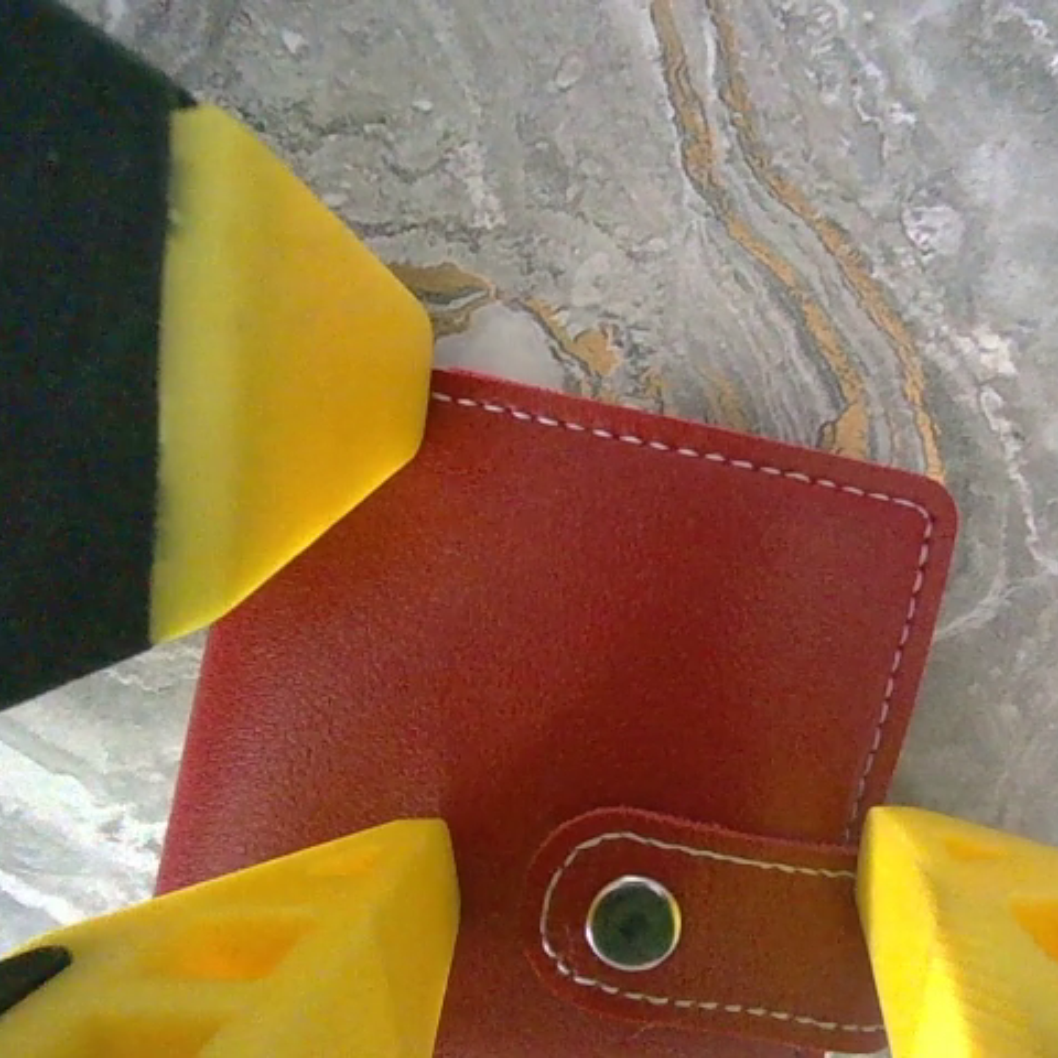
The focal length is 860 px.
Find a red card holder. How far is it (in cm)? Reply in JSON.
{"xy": [618, 640], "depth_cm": 9.1}
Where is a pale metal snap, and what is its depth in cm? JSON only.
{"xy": [633, 915], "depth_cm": 9.1}
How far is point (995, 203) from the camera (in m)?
0.097
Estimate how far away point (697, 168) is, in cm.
9.9
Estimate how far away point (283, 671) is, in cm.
9.0
